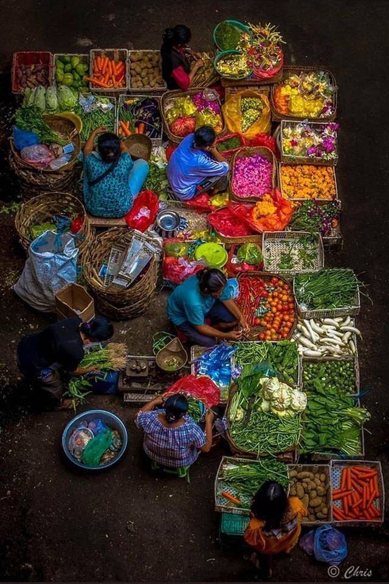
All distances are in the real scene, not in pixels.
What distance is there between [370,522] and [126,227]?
3.68 m

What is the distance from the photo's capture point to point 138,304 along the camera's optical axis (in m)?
6.64

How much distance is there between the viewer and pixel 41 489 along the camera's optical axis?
5973 mm

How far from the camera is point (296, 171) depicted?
291 inches

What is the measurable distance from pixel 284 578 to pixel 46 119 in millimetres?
5282

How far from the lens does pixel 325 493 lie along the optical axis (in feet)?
18.9

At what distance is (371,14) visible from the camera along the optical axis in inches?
364

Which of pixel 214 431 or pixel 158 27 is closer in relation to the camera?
pixel 214 431

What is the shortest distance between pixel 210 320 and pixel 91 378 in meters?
1.24

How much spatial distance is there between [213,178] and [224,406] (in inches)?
97.2

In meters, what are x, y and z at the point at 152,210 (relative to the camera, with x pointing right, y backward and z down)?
(-0.44, -7.08, -0.86)

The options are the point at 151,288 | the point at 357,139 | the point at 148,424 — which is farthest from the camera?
the point at 357,139

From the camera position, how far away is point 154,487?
6031 mm

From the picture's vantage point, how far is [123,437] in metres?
5.99

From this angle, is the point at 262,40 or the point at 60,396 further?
the point at 262,40

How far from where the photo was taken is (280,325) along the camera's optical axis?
6504 mm

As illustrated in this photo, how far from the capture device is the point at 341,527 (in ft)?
19.1

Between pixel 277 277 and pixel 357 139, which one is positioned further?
pixel 357 139

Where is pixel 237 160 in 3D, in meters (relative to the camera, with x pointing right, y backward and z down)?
(0.47, -7.37, -1.44)

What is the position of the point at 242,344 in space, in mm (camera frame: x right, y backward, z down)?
(452, -6270, 492)

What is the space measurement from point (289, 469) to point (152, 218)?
2924 mm

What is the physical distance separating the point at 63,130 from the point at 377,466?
482cm

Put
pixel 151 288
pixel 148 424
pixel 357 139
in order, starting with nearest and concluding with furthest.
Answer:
pixel 148 424 < pixel 151 288 < pixel 357 139
